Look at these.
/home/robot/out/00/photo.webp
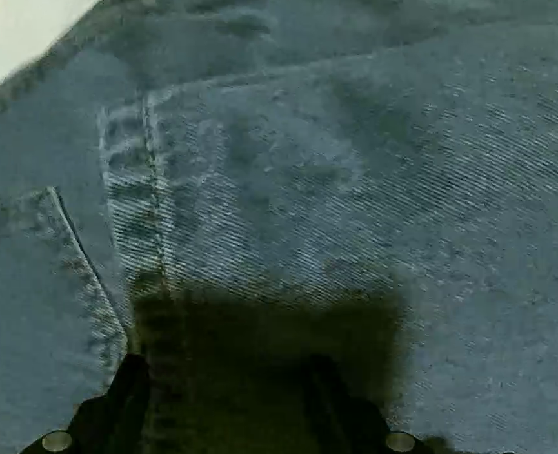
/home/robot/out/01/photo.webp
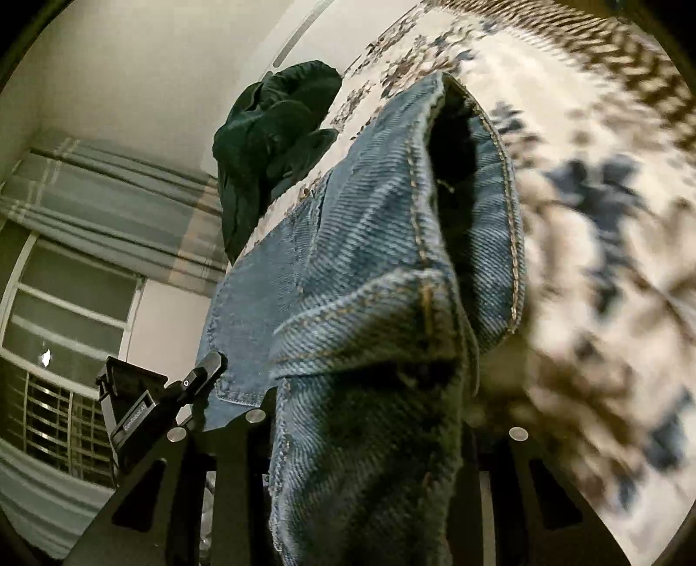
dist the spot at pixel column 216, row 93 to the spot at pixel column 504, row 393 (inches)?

69.6 in

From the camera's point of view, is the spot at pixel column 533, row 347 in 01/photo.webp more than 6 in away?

no

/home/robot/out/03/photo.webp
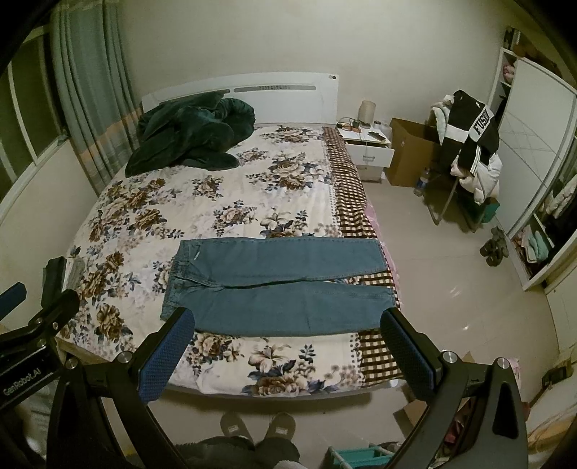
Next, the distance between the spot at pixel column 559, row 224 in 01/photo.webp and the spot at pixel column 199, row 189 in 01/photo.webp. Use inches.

82.0 in

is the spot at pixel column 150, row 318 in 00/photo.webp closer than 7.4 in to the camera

yes

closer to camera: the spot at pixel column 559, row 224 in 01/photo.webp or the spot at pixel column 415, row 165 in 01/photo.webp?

the spot at pixel column 415, row 165 in 01/photo.webp

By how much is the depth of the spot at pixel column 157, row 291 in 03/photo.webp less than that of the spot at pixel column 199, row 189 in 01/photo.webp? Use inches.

34.5 in

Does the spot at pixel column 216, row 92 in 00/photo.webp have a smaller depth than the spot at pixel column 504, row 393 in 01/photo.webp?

no

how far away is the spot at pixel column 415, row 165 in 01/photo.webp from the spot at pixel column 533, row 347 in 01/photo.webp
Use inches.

3.3 in

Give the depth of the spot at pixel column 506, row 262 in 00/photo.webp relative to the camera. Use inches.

3.8 in

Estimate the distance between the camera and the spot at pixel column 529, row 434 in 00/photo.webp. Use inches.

3.4 in

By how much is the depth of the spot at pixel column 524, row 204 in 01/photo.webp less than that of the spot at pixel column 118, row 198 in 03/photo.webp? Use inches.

39.2 in

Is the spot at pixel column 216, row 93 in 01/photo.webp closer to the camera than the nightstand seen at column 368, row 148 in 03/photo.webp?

yes

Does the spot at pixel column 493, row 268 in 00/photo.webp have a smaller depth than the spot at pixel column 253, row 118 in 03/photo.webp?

yes

